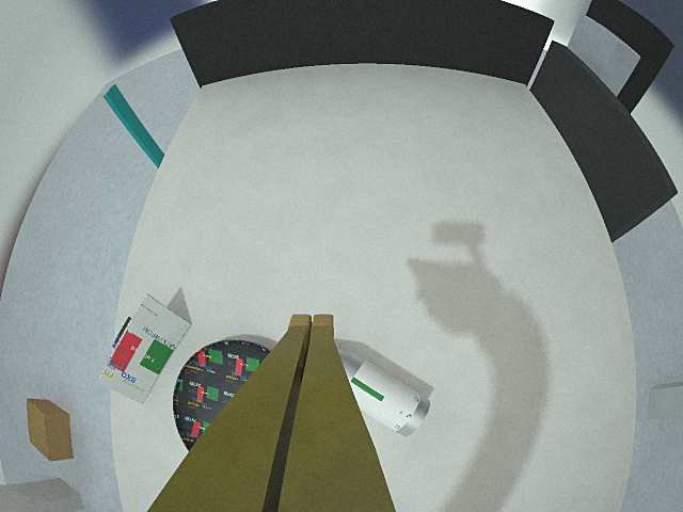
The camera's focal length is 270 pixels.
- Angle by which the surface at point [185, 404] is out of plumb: 60°
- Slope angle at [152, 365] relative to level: 52°
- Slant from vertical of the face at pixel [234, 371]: 90°
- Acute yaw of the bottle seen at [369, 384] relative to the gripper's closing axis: 36°
